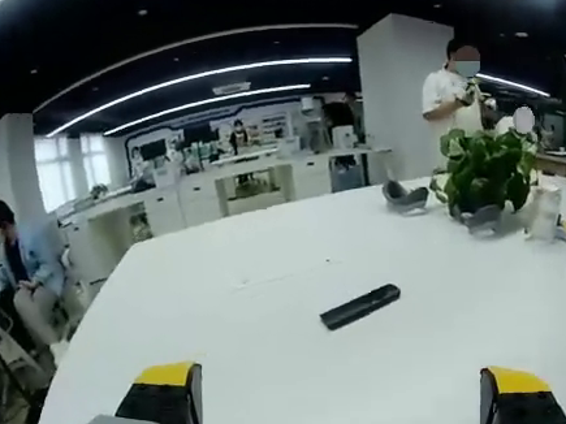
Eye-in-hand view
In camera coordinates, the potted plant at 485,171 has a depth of 23.4in.
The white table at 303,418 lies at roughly 10.1in from the camera.
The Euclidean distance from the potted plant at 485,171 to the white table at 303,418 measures 28.6in.
